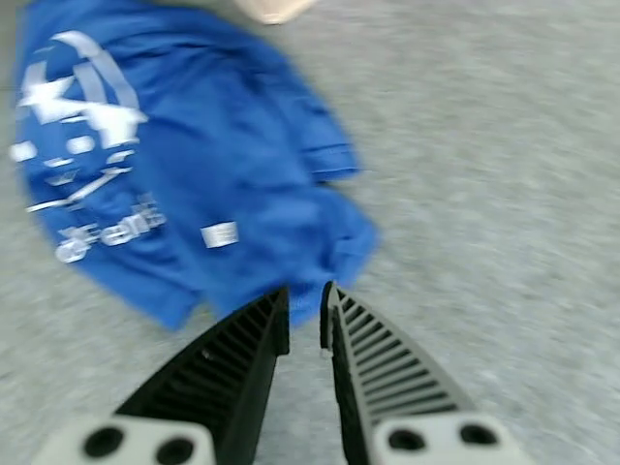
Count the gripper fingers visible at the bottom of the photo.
There are two gripper fingers.

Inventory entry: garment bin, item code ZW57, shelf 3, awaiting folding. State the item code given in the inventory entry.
The item code is ZW57.

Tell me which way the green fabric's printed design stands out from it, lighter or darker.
The fabric is actually blue, and its printed design is lighter, in white.

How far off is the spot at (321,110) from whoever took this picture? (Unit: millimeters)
Approximately 306 millimeters

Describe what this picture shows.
A crumpled piece of fabric with a printed design lies on a speckled grey surface, with the two ribbed black fingers of a gripper in the foreground.

